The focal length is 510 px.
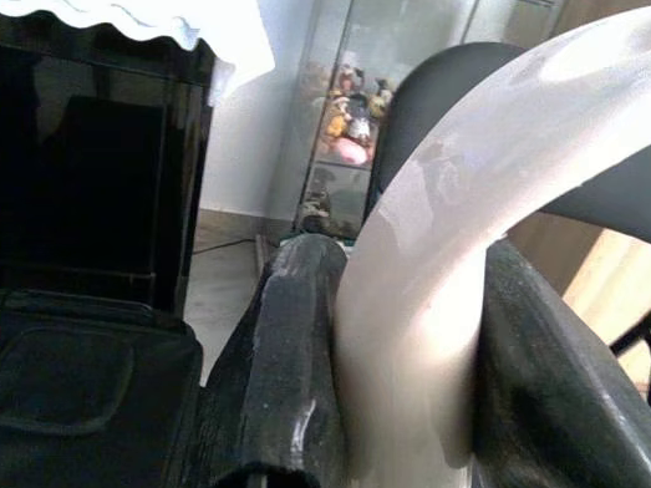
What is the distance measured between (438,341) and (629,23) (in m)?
0.05

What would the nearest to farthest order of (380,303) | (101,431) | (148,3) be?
1. (380,303)
2. (148,3)
3. (101,431)

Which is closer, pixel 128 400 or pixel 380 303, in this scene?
pixel 380 303

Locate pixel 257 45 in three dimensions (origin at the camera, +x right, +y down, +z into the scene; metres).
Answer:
(-0.079, -0.229, 0.570)

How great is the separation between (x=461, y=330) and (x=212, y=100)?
1.842 ft

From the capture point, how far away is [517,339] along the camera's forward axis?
0.06 meters

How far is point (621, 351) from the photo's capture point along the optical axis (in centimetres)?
72.4

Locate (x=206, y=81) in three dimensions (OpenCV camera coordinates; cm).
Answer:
(-13.8, -18.7, 57.0)

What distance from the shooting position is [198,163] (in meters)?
0.78

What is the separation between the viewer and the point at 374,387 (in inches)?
2.50

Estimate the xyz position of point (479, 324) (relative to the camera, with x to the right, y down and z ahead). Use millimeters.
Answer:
(20, 10, 64)

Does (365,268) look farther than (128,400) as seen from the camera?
No

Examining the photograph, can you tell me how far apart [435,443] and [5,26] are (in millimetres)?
615

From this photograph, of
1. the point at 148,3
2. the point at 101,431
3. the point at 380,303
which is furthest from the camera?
the point at 101,431

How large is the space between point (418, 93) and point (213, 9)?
23.8 centimetres

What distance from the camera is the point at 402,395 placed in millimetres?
63

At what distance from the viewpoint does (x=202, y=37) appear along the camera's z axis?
0.52 m

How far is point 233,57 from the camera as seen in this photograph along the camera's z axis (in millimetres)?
529

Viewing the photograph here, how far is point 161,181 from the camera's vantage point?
93.1cm

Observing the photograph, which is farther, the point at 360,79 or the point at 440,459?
the point at 360,79

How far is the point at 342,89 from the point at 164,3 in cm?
62.3

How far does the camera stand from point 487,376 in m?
0.06

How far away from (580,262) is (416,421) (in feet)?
3.32
